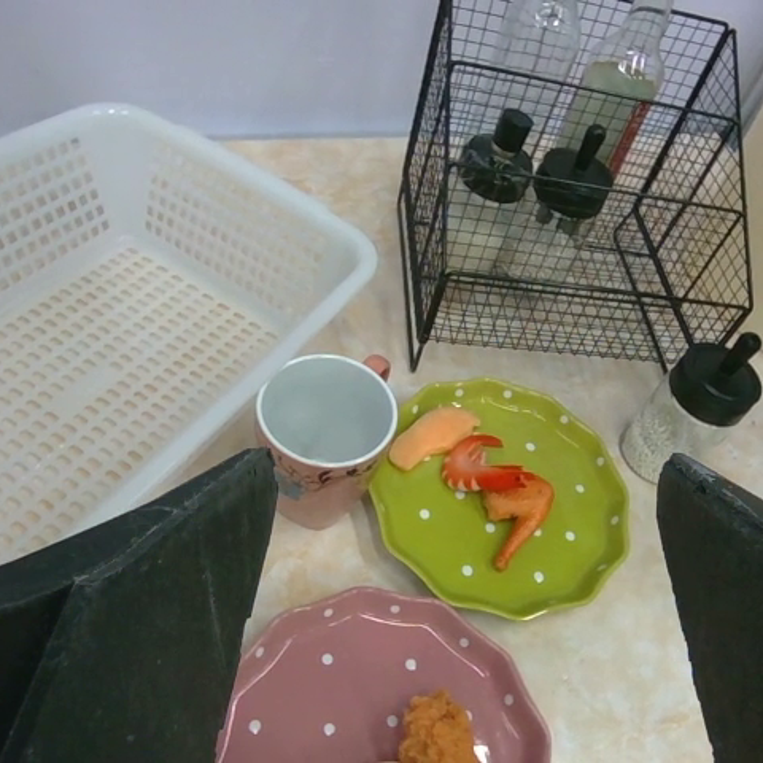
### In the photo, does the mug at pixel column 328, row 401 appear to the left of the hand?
Yes.

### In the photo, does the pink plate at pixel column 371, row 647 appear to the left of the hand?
Yes.

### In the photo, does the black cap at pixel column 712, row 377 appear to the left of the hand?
No.

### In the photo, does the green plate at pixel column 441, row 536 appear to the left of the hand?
Yes.

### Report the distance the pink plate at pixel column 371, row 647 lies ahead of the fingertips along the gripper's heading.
About 6.3cm.

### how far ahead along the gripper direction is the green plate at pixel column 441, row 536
About 14.3cm, forward only.

